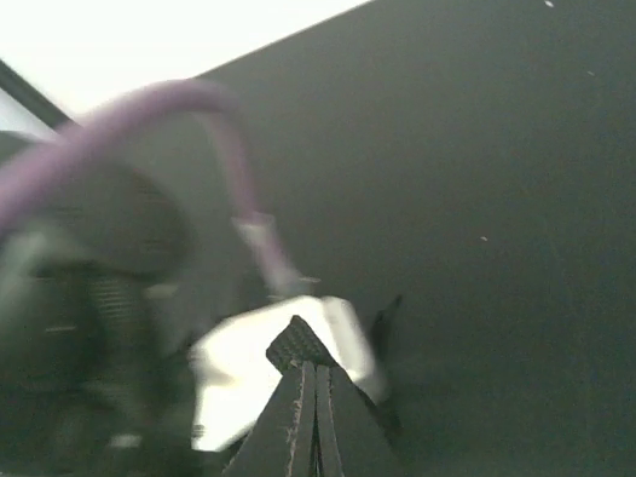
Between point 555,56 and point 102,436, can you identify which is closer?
point 102,436

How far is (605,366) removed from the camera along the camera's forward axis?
10.26 inches

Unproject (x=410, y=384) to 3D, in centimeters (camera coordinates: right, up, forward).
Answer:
(5.9, -9.4, 30.8)

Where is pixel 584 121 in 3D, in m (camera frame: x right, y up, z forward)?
(0.195, 0.085, 0.348)

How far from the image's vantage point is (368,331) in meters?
0.344

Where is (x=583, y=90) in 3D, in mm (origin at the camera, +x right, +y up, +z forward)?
(203, 114, 364)

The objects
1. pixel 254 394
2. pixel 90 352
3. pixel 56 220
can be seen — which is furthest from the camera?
pixel 254 394

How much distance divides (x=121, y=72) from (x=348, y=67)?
1.483 ft

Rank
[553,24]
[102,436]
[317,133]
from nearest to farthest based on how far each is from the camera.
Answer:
[102,436], [553,24], [317,133]

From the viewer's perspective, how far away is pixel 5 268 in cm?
12.8

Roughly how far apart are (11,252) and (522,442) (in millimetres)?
259

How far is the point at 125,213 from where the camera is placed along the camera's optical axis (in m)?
0.140

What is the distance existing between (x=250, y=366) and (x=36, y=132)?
847 mm

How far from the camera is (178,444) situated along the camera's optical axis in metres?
0.191

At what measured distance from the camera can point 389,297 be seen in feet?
1.148

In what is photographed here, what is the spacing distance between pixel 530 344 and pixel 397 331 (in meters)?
0.085

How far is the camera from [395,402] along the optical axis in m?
0.306

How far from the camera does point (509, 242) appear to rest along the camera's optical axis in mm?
326

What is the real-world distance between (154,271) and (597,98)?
1.162 feet

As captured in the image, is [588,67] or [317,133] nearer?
[588,67]

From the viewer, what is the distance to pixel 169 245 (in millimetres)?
146

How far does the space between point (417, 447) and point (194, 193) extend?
38.7 centimetres

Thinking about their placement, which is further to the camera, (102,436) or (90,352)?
(102,436)
